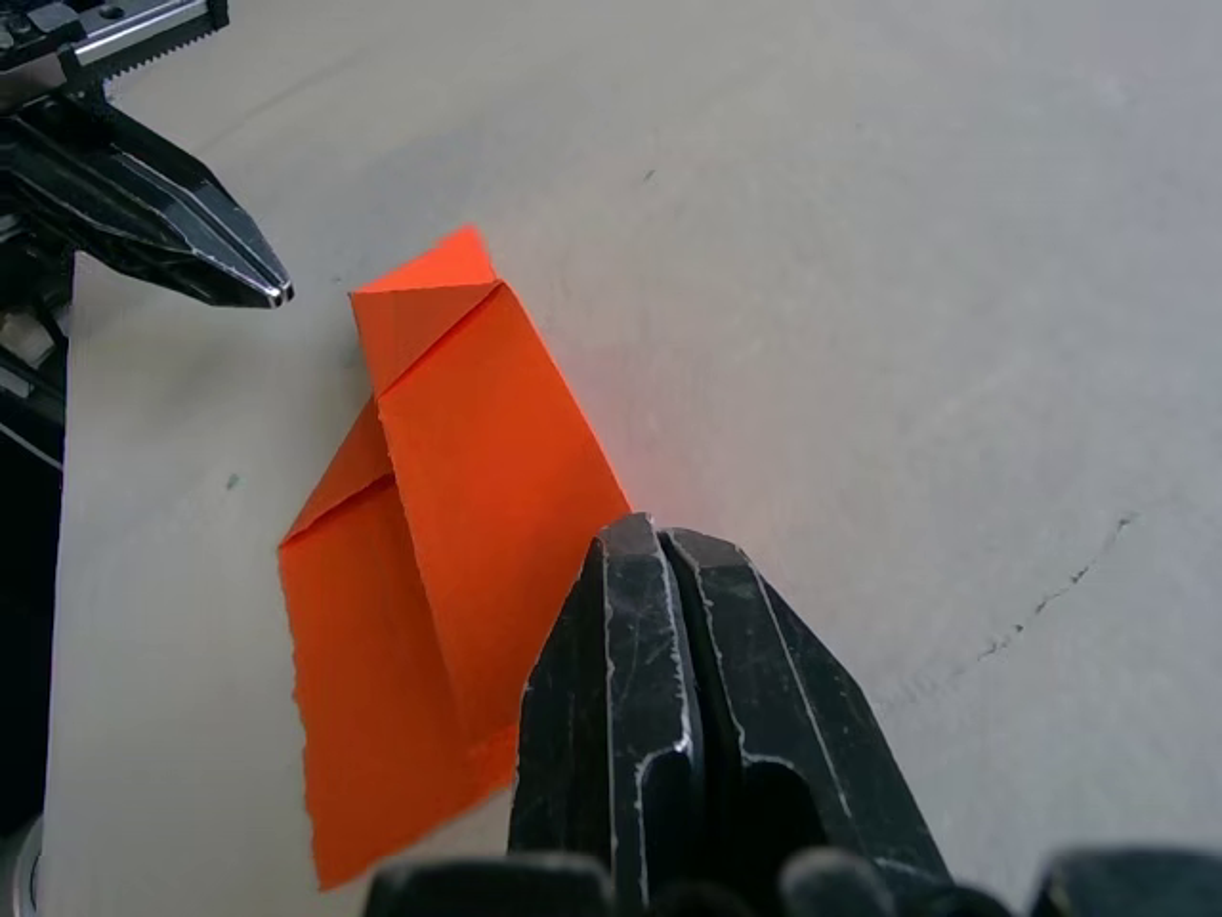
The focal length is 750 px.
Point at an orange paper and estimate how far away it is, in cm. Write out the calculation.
Pixel: (434, 549)
Opposite edges: (356, 874), (519, 300)
Apparent size = √((519 − 356)² + (874 − 300)²) = 597 px
True size ≈ 10.1 cm
Depth = focal length × true size / apparent size = 750 × 10.1 / 597 = 12.7 cm
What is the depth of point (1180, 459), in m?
0.112
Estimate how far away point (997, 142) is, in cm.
15.7
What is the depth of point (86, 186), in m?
0.163
